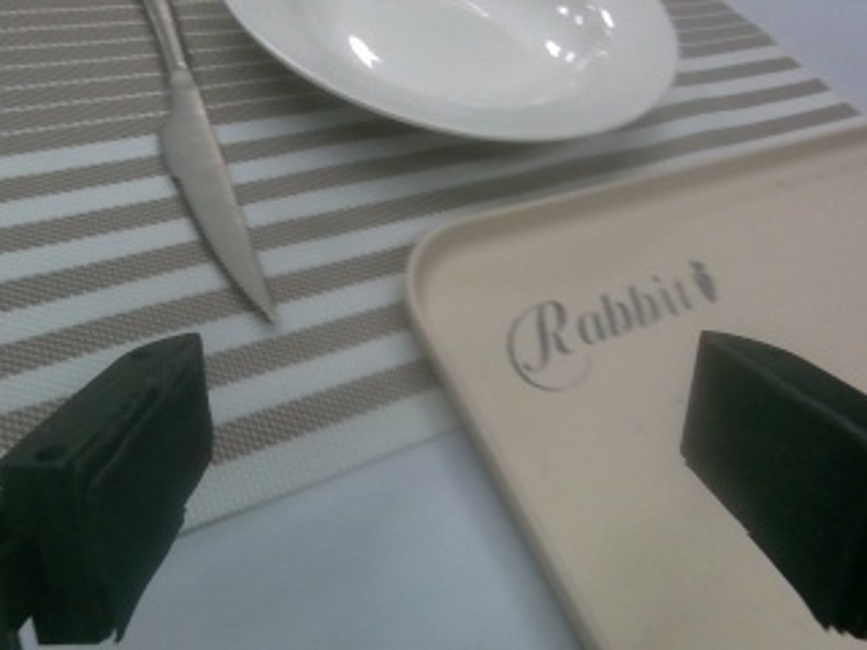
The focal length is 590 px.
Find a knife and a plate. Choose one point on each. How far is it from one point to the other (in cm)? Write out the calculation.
Knife: at (193, 155), depth ≈ 22.3 cm
Plate: at (524, 71), depth ≈ 28.2 cm
Offset across the image ≈ 15.0 cm
Depth offset = 28.2 − 22.3 = 5.9 cm
Distance = √(offset across the image² + depth offset²) = √(15.0² + 5.9²) = 16.1 cm
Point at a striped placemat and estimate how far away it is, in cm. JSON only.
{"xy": [77, 272], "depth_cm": 18.8}
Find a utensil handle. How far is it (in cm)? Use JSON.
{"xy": [177, 50], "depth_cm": 25.3}
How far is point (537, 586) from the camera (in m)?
0.162
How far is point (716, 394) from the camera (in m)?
0.087
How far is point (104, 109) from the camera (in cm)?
22.7
